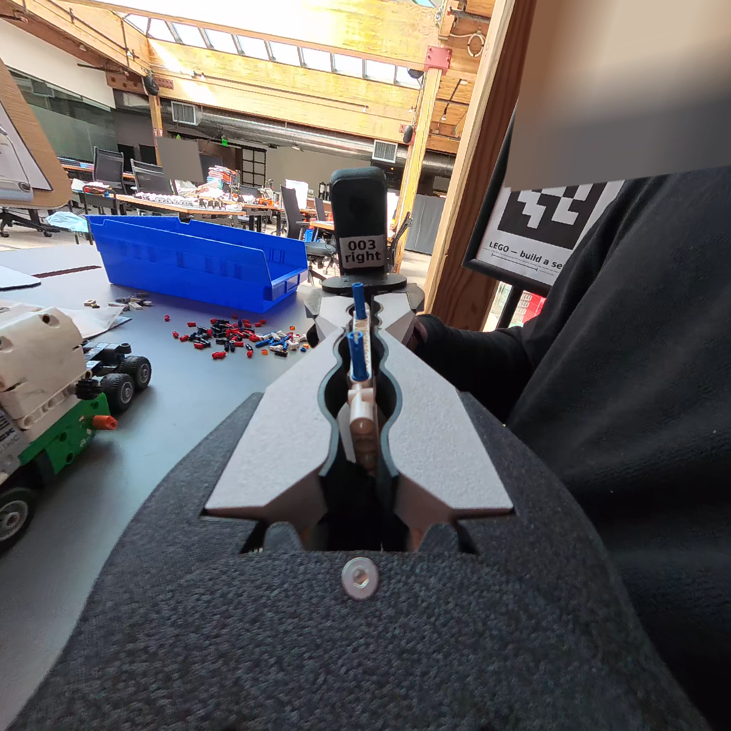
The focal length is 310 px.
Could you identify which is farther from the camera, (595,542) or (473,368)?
(473,368)

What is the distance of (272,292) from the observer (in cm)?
48.3

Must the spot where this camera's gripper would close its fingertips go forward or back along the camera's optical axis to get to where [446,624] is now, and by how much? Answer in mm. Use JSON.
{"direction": "back", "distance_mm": 108}

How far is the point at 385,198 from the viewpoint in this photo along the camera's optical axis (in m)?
0.24

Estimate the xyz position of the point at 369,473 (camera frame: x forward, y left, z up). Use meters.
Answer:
(0.107, -0.001, -0.038)

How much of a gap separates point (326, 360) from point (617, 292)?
232 millimetres

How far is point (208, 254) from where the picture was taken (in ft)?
1.53

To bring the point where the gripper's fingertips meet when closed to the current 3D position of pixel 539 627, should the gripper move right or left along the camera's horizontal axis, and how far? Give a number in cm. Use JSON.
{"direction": "right", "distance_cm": 2.5}

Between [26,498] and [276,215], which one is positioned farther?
[276,215]

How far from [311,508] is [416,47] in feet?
19.22

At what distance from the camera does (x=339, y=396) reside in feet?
0.35

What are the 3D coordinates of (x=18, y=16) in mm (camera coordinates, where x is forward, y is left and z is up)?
(4798, 5435, 5465)

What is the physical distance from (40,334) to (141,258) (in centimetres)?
39.5

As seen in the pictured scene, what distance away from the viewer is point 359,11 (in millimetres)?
3927

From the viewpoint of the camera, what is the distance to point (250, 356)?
1.218 ft

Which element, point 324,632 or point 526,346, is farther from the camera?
point 526,346

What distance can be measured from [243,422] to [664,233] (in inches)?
11.15

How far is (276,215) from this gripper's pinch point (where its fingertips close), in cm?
560.6

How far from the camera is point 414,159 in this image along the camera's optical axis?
4440 millimetres

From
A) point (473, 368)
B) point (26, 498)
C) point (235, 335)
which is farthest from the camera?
point (235, 335)

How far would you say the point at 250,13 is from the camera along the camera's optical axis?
394.6 cm

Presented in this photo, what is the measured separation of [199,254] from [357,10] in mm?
5570

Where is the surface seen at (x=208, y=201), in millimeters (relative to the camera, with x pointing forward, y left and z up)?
(3272, 1671, 1753)

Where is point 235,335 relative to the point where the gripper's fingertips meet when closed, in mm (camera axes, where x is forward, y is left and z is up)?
(254, 173, 25)

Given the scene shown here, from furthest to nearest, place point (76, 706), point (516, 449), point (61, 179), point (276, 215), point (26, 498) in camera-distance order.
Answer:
1. point (276, 215)
2. point (61, 179)
3. point (26, 498)
4. point (516, 449)
5. point (76, 706)

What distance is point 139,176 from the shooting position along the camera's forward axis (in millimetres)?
3350

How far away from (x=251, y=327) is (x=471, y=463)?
16.69 inches
